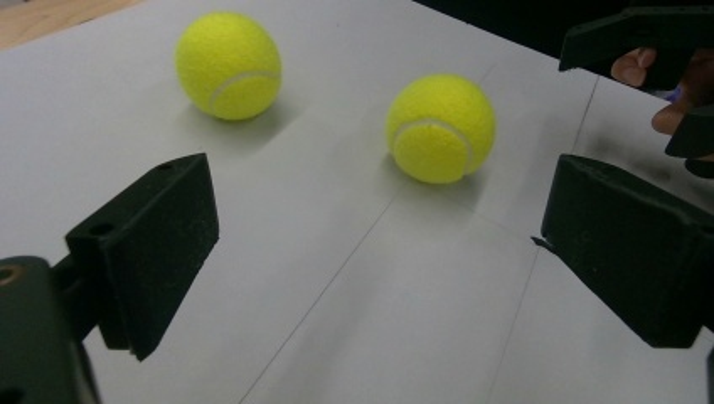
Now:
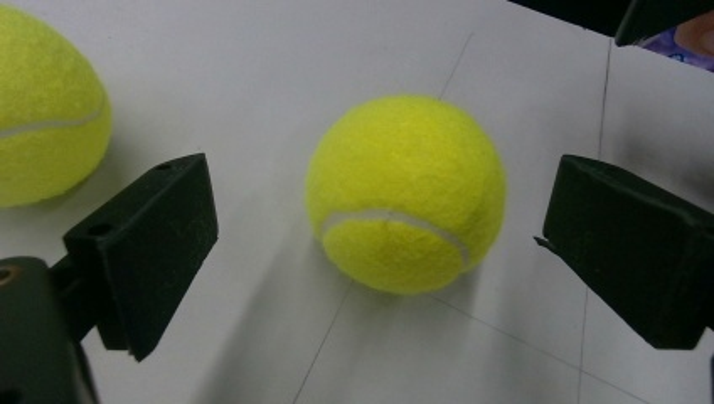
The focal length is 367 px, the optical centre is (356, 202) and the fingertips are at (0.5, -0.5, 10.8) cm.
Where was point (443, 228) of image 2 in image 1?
[458, 129]
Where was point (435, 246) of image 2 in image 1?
[454, 139]
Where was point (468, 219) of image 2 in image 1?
[472, 128]
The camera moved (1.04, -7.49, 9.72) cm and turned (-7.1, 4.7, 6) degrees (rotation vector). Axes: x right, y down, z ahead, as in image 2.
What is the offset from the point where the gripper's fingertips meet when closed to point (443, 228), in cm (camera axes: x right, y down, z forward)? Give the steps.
In image 1: (458, 129)
Lens distortion: small
With the camera's turn undone = (458, 129) rotated by (7.1, -4.7, -6) degrees = (419, 73)
Shift in y = 73 − 228 = -155 px
Pixels from centre = 73 − 202 = -129 px
Depth = (focal length × move down − pixels from centre × move ahead) / shift = (367 × (-7.49) − (-129) × 9.72) / (-155) = (-2748.83 − (-1253.88)) / (-155) = -1494.95 / (-155) = 9.6 cm
Right of the camera = (x − centre x) × depth / focal length = (443 − 356) × 9.6 / 367 = 2.3 cm
Down from the camera = (y − centre y) × depth / focal length = (228 − 202) × 9.6 / 367 = 0.7 cm
Offset = (right, down, depth) − fingertips = (2.3, 0.7, 9.6) − (0.5, -0.5, 10.8) = (1.8, 1.2, -1.2) cm
Between the fingers? yes
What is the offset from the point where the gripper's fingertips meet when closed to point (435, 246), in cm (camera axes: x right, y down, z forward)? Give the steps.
In image 1: (454, 139)
Lens distortion: small
With the camera's turn undone = (454, 139) rotated by (7.1, -4.7, -6) degrees = (415, 84)
Shift in y = 84 − 246 = -162 px
Pixels from centre = 84 − 202 = -118 px
Depth = (focal length × move down − pixels from centre × move ahead) / shift = (367 × (-7.49) − (-118) × 9.72) / (-162) = (-2748.83 − (-1146.96)) / (-162) = -1601.87 / (-162) = 9.9 cm
Right of the camera = (x − centre x) × depth / focal length = (435 − 356) × 9.9 / 367 = 2.1 cm
Down from the camera = (y − centre y) × depth / focal length = (246 − 202) × 9.9 / 367 = 1.2 cm
Offset = (right, down, depth) − fingertips = (2.1, 1.2, 9.9) − (0.5, -0.5, 10.8) = (1.6, 1.7, -0.9) cm
Between the fingers? maybe
